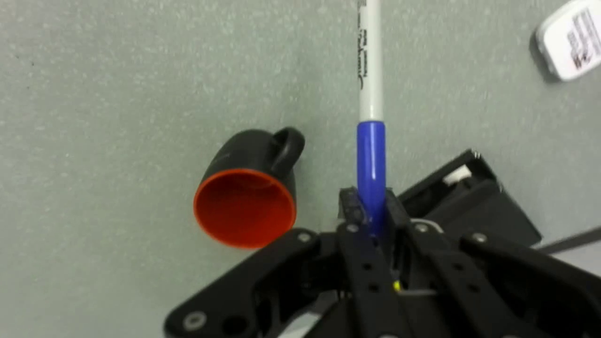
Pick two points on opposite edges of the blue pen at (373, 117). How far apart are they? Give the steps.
Real size ≈ 1.0 cm
Opposite edges: (360, 117), (383, 117)
Size in the image = 383 − 360 = 23 px
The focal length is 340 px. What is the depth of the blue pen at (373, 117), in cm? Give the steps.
Depth = focal length × real size ÷ size in the image = 340 × 1.0 ÷ 23 = 14.8 cm
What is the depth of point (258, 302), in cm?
9.5
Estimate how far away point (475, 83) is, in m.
0.33
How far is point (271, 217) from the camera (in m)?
0.34
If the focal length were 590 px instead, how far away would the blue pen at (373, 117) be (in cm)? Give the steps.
Depth = focal length × real size ÷ size in the image = 590 × 1.0 ÷ 23 = 25.7 cm
